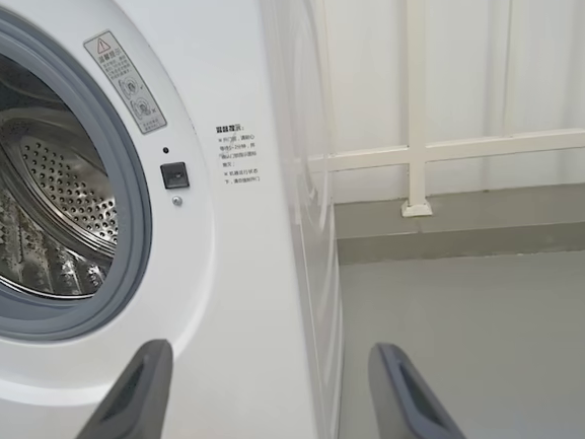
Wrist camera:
[request] Estimate the camera's range to the spot at pixel [196, 51]. Answer in inches.
[reply] 14.2
[request] What is the distance between the camera and the white railing near [570, 133], in inches?
[reply] 45.6
[request] Is the spot at pixel [19, 129] farther from the camera than the spot at pixel [421, 209]?
[reply] no
[request] The spot at pixel [74, 187] vs the spot at pixel [405, 82]: is the first one nearer the camera?
[reply] yes
[request] Between the spot at pixel [405, 82] and the white railing near [570, 133], how far is it, in inches?
[reply] 14.8
[request] Camera distance of the spot at pixel [406, 170], in inches?
[reply] 49.4
[request] How far away from the viewer does the spot at pixel [562, 238] sit, in inches?
[reply] 44.6
[request] Distance, the spot at pixel [74, 187] to the spot at pixel [406, 170], in inches?
[reply] 30.8
